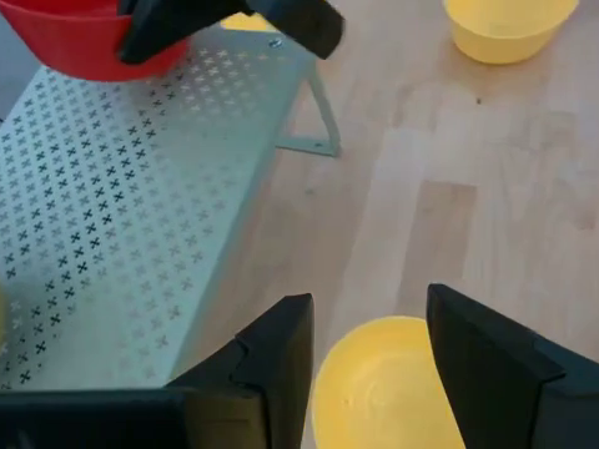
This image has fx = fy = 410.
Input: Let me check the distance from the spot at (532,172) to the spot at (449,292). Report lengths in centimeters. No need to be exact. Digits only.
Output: 29
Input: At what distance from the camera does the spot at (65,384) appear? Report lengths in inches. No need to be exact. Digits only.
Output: 9
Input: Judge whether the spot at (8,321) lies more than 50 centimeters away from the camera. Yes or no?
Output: No.
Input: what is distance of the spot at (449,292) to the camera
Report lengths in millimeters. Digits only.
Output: 98
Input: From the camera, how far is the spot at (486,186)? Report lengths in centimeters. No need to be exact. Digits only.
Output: 34
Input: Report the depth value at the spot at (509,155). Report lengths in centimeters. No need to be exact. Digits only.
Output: 35
